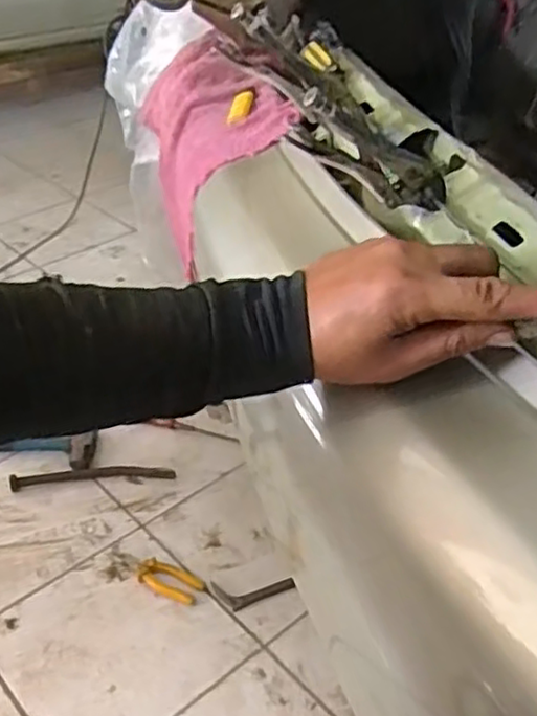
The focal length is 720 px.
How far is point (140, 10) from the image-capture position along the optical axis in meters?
1.076

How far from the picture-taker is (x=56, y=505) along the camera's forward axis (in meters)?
1.242

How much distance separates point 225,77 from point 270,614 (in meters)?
0.741

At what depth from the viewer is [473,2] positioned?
57.81 inches

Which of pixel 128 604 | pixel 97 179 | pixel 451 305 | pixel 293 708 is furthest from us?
pixel 97 179

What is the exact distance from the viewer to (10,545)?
1164 mm

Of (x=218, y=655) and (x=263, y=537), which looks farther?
(x=263, y=537)

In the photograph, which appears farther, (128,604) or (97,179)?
(97,179)

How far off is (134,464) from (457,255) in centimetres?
103.6

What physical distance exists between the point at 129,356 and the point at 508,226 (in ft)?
0.928

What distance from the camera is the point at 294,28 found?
96.6cm

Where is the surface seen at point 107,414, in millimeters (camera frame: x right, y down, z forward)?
(-96, 34, 425)

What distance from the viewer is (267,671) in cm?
97.4

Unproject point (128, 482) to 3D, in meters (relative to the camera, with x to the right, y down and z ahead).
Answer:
(-0.255, 0.226, 1.284)

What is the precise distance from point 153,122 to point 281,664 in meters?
0.763

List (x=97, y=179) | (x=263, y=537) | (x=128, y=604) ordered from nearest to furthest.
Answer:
1. (x=128, y=604)
2. (x=263, y=537)
3. (x=97, y=179)

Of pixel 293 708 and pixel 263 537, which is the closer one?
pixel 293 708

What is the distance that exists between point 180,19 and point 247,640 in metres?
0.873

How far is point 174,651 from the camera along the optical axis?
1.000 meters

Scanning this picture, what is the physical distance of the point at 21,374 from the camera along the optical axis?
0.384 m

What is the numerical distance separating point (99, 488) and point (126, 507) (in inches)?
2.92

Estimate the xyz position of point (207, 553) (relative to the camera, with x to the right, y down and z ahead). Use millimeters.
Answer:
(-99, 319, 1146)

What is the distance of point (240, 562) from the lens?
113.2 centimetres
